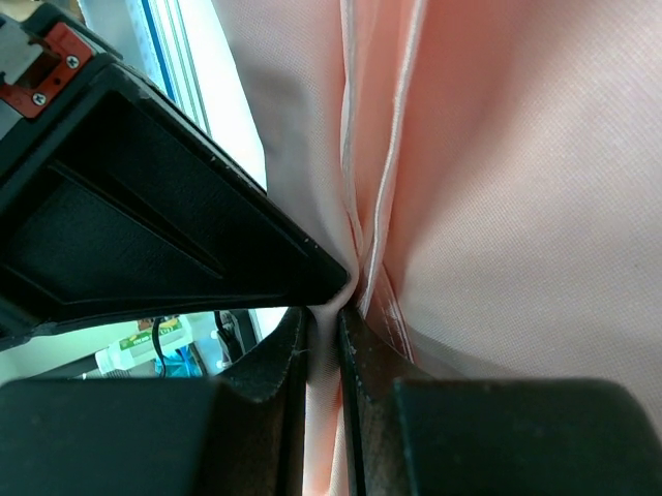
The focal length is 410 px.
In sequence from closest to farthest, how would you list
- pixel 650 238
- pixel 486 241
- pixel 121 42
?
pixel 650 238
pixel 486 241
pixel 121 42

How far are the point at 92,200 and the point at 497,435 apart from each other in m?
0.10

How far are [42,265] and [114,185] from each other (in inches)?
1.08

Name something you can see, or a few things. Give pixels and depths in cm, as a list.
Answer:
- napkin (517, 186): 8.0 cm

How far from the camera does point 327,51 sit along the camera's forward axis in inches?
4.86

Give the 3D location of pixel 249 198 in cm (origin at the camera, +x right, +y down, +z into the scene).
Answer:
(-2.1, -1.3, 10.6)

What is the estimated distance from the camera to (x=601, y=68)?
6.2 centimetres

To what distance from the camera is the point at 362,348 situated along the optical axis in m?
0.10

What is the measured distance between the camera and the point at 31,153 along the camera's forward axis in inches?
3.40

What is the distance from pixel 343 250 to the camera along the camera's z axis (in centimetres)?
13.0

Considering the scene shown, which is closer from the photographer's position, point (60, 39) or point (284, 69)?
point (60, 39)

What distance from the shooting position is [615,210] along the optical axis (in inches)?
2.63

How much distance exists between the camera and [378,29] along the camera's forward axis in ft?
0.37

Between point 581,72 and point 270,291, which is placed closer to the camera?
point 581,72

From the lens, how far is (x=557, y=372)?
88 millimetres

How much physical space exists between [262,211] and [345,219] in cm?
3.7

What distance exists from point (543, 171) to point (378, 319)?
0.08 m

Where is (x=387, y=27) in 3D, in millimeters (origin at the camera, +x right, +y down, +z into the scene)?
(16, -62, 112)
